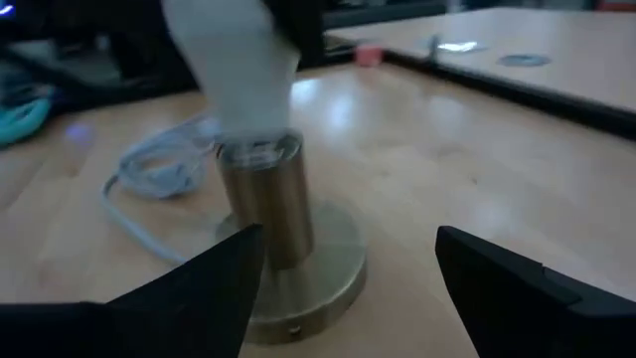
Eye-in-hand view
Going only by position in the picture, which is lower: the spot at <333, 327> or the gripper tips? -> In the picture, the spot at <333, 327> appears lower than the gripper tips.
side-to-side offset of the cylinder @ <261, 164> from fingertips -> Roughly 3.6 centimeters left for the cylinder @ <261, 164>.
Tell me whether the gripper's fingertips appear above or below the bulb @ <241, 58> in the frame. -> The gripper's fingertips appear below the bulb @ <241, 58> in the frame.
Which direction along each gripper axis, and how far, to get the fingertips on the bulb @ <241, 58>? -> The gripper should go 4.3 centimeters left, 5.6 centimeters up and 4.4 centimeters forward.
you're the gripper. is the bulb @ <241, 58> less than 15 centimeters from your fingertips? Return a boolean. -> true
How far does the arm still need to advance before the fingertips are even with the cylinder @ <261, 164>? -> 3.8 centimeters more.
